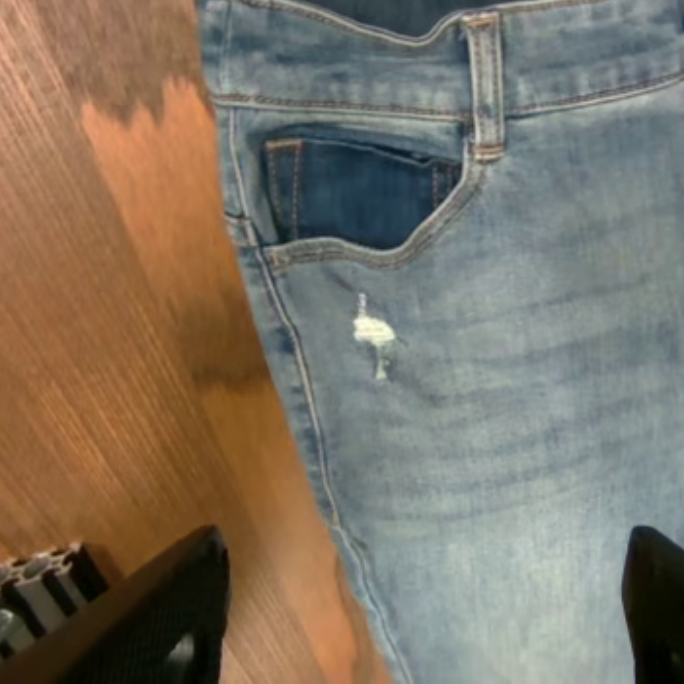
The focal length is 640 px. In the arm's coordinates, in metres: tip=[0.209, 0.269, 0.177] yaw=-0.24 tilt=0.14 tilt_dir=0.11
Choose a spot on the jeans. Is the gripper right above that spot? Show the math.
Jeans: at (589, 373)
Where the gripper would land: (372, 236)
Gap right in the picture ≈ 0.105 m
Gap up in the picture ≈ -0.071 m
Picture right, in the arm's axes = (cos(yaw), sin(yaw)) = (cos(-0.24), sin(-0.24)) = (0.971, -0.238)
Picture up, in the arm's axes = (-sin(yaw), cos(yaw)) = (0.238, 0.971)
Move = gap right · picture right + gap up · picture up = 0.105 · (0.971, -0.238) + (-0.071) · (0.238, 0.971) = (0.085, -0.094) m
Goal = tip + move = (0.209, 0.269) + (0.085, -0.094) = (0.294, 0.175) m
Distance to move = √(0.085² + (-0.094)²) = 0.127 m
Lined up (within 0.02 m)? 0.127 ≥ 0.02, so no
